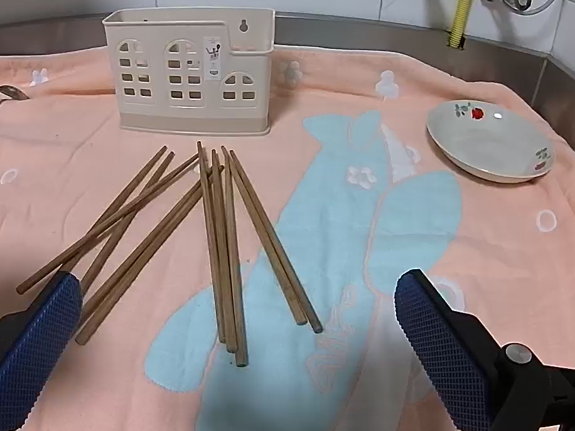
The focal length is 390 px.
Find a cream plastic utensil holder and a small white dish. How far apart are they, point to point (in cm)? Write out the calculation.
Cream plastic utensil holder: pixel (192, 71), depth ≈ 42.2 cm
Small white dish: pixel (485, 139), depth ≈ 44.4 cm
Difference in the image plane ≈ 39.2 cm
Depth difference = 44.4 - 42.2 = 2.2 cm
Total distance = sqrt(difference in the image plane^2 + depth difference^2) = sqrt(39.2^2 + 2.2^2) = 39.3 cm
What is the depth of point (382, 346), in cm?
24.2
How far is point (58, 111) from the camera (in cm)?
51.9
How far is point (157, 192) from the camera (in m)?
0.384
